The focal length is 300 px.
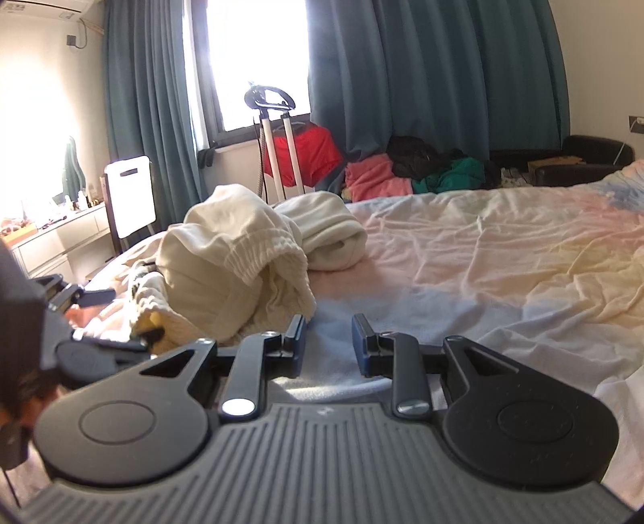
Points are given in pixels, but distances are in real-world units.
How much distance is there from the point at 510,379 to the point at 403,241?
43.5 centimetres

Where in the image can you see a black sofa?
[597, 148]

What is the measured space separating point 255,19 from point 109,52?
111.0 centimetres

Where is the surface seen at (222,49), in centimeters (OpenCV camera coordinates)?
(-66.8, -128.9, 152.6)

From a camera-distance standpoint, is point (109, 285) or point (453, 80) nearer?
point (109, 285)

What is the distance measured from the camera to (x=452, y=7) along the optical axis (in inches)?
46.16

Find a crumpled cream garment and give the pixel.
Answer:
[233, 274]

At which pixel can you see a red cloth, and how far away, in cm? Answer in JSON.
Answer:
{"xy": [314, 157], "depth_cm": 132.5}

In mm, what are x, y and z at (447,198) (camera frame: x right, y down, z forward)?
(267, -117, 624)

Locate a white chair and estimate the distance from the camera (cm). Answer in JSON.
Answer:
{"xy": [131, 193], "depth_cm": 119.6}

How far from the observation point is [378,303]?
0.342 meters

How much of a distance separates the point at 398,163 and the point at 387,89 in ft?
1.446

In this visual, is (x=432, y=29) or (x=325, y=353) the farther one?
(x=432, y=29)

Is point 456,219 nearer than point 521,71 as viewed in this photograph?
Yes

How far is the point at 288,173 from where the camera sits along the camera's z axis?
136.4cm

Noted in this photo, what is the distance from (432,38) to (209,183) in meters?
1.596

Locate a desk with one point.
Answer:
(60, 238)

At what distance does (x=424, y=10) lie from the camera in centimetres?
121.4

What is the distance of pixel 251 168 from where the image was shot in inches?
67.45

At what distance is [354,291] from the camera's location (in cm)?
37.7

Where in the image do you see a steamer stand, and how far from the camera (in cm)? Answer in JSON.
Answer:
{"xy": [270, 144], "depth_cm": 112.7}

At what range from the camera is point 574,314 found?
0.786 feet

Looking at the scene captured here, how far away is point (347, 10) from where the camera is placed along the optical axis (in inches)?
49.07
